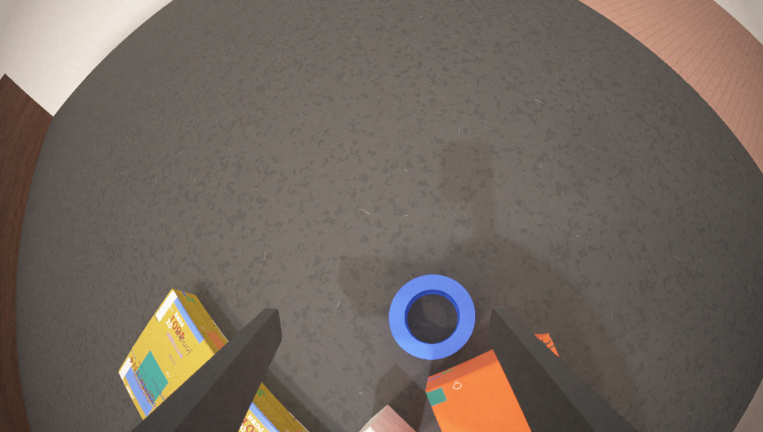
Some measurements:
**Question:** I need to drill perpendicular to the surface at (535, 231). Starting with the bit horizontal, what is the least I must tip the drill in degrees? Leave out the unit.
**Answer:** 90

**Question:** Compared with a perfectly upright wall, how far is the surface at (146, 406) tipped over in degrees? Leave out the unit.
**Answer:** 90

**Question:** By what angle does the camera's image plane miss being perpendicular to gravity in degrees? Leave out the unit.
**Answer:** 25

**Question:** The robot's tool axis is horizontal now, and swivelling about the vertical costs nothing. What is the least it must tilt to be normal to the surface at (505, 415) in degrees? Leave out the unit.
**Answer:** 90

